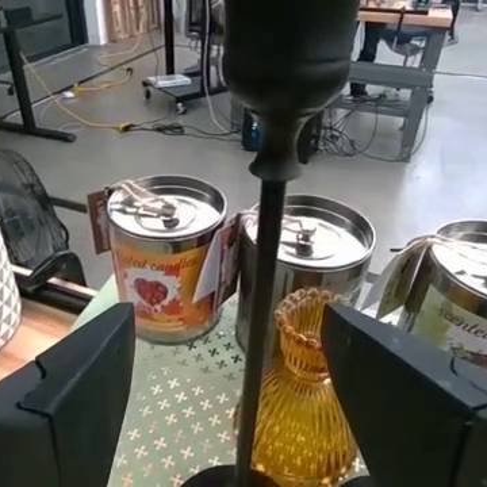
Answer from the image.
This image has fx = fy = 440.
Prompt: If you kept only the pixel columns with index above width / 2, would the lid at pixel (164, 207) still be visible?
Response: No

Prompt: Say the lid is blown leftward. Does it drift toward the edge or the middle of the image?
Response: The edge

